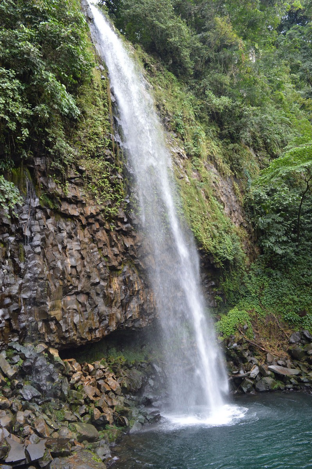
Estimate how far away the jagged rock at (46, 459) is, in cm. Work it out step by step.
Opposite edges: (50, 452), (40, 467)
Real size: about 31.3 cm
Apparent size = sqrt((50 - 40)^2 + (467 - 452)^2) = 18 px
Focal length: about 300 px
Depth = focal length * real size / apparent size = 300 * 31.3 / 18 = 521.7 cm
